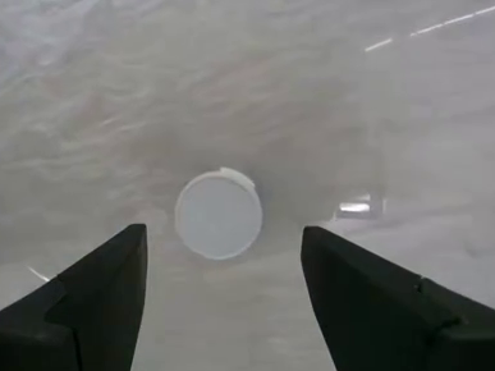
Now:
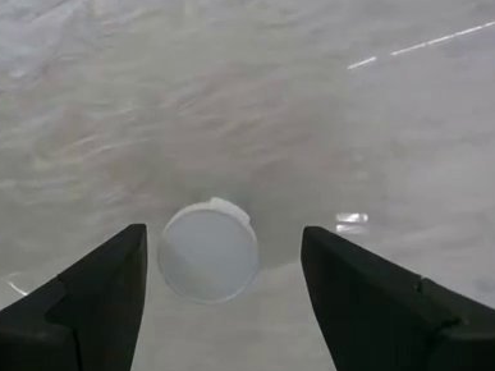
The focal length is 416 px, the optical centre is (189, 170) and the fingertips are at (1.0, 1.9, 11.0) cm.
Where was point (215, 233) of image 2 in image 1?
[224, 199]
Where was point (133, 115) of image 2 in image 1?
[150, 98]
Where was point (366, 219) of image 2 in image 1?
[369, 199]
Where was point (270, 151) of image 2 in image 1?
[277, 129]
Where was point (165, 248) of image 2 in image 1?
[180, 216]
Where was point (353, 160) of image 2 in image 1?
[357, 137]
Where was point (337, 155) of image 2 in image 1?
[340, 133]
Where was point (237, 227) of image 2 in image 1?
[243, 193]
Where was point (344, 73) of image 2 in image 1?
[348, 57]
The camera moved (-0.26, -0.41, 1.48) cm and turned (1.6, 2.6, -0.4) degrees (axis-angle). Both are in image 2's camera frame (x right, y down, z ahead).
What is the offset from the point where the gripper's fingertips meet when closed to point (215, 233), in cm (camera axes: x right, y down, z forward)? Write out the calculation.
Same point in image 1: (224, 199)
Lens distortion: small
With the camera's turn undone = (224, 199) rotated by (-1.6, -2.6, 0.4) degrees = (205, 211)
Shift in y = 211 − 233 = -22 px
Pixels from centre = 211 − 170 = 41 px
Depth = (focal length × move down − pixels from centre × move ahead) ÷ shift = (416 × (-0.41) − 41 × 1.48) ÷ (-22) = (-170.56 − 60.68) ÷ (-22) = -231.24 ÷ (-22) = 10.5 cm
Right of the camera = (x − centre x) × depth ÷ focal length = (215 − 189) × 10.5 ÷ 416 = 0.7 cm
Down from the camera = (y − centre y) × depth ÷ focal length = (233 − 170) × 10.5 ÷ 416 = 1.6 cm
From the fingertips = (right, down, depth) − fingertips = (0.7, 1.6, 10.5) − (1.0, 1.9, 11.0) = (-0.3, -0.3, -0.5) cm
If I closed now, would that point be between the fingertips? yes
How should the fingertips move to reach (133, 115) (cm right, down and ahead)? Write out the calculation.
Same point in image 1: (150, 98)
Lens distortion: small
With the camera's turn undone = (150, 98) rotated by (-1.6, -2.6, 0.4) degrees = (132, 109)
Shift in y = 109 − 115 = -6 px, too small to triangulate
Depth by eye ≈ 16.8 cm
Right of the camera = (x − centre x) × depth ÷ focal length = (133 − 189) × 16.8 ÷ 416 = -2.3 cm
Down from the camera = (y − centre y) × depth ÷ focal length = (115 − 170) × 16.8 ÷ 416 = -2.2 cm
From the fingertips = (right, down, depth) − fingertips = (-2.3, -2.2, 16.8) − (1.0, 1.9, 11.0) = (-3.3, -4.1, 5.8) cm
If I closed now, would that point be between the fingertips? no
